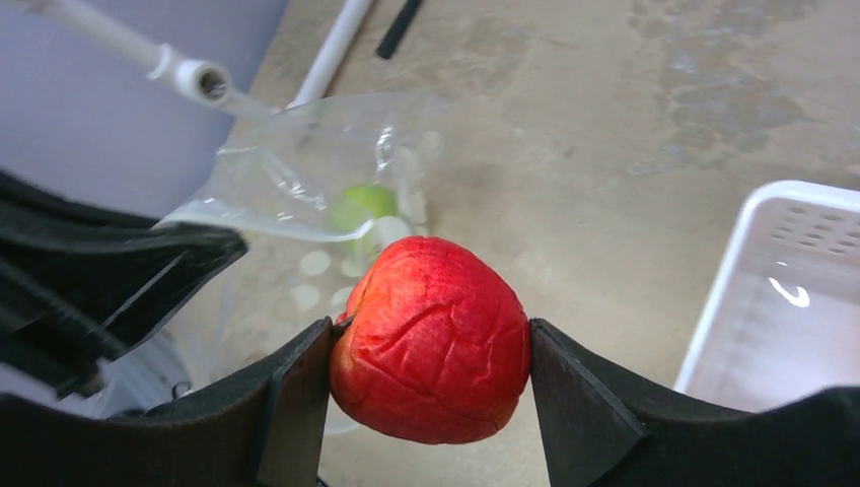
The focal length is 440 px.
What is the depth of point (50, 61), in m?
0.466
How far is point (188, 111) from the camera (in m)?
0.586
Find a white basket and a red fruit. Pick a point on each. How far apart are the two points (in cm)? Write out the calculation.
White basket: pixel (775, 345), depth ≈ 28.0 cm
Red fruit: pixel (431, 357), depth ≈ 11.4 cm
Difference across the image ≈ 22.1 cm
Depth difference = 28.0 - 11.4 = 16.6 cm
Straight-line distance = sqrt(difference across the image^2 + depth difference^2) = sqrt(22.1^2 + 16.6^2) = 27.6 cm
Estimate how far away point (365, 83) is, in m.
0.509
